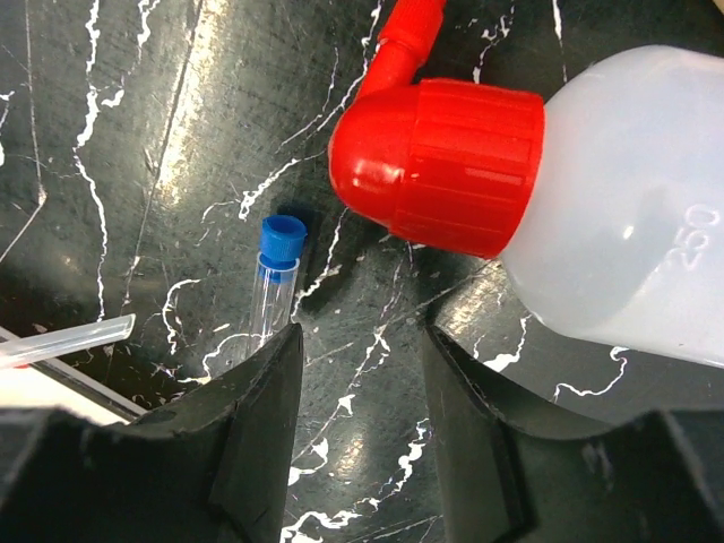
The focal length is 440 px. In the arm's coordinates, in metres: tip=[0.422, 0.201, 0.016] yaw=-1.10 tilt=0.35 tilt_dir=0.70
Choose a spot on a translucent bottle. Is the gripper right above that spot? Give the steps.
Translucent bottle: at (634, 226)
Spot straight below the gripper: (363, 321)
Error right in the image ≈ 0.052 m
Error up in the image ≈ 0.061 m
Image right, in the arm's axes = (cos(yaw), sin(yaw)) = (cos(-1.10), sin(-1.10)) = (0.454, -0.891)
Image up, in the arm's axes = (-sin(yaw), cos(yaw)) = (0.891, 0.454)
Move = error right * image right + error up * image up = 0.052 * (0.454, -0.891) + 0.061 * (0.891, 0.454) = (0.078, -0.019) m
Goal = tip + move = (0.422, 0.201) + (0.078, -0.019) = (0.500, 0.182) m
Distance to move = sqrt(0.078^2 + (-0.019)^2) = 0.080 m
Lined up (within 0.02 m)? 0.080 >= 0.02, so no
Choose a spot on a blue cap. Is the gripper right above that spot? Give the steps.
Blue cap: at (282, 240)
Spot straight below the gripper: (363, 321)
Error right in the image ≈ -0.021 m
Error up in the image ≈ 0.036 m
Image right, in the arm's axes = (cos(yaw), sin(yaw)) = (cos(-1.10), sin(-1.10)) = (0.454, -0.891)
Image up, in the arm's axes = (-sin(yaw), cos(yaw)) = (0.891, 0.454)
Move = error right * image right + error up * image up = -0.021 * (0.454, -0.891) + 0.036 * (0.891, 0.454) = (0.023, 0.035) m
Goal = tip + move = (0.422, 0.201) + (0.023, 0.035) = (0.445, 0.236) m
Distance to move = sqrt(0.023^2 + 0.035^2) = 0.042 m
Lined up (within 0.02 m)? 0.042 >= 0.02, so no
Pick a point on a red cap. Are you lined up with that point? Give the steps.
Red cap: at (441, 164)
Spot straight below the gripper: (363, 321)
Error right in the image ≈ 0.019 m
Error up in the image ≈ 0.069 m
Image right, in the arm's axes = (cos(yaw), sin(yaw)) = (cos(-1.10), sin(-1.10)) = (0.454, -0.891)
Image up, in the arm's axes = (-sin(yaw), cos(yaw)) = (0.891, 0.454)
Move = error right * image right + error up * image up = 0.019 * (0.454, -0.891) + 0.069 * (0.891, 0.454) = (0.070, 0.014) m
Goal = tip + move = (0.422, 0.201) + (0.070, 0.014) = (0.492, 0.215) m
Distance to move = sqrt(0.070^2 + 0.014^2) = 0.071 m
Lined up (within 0.02 m)? 0.071 >= 0.02, so no
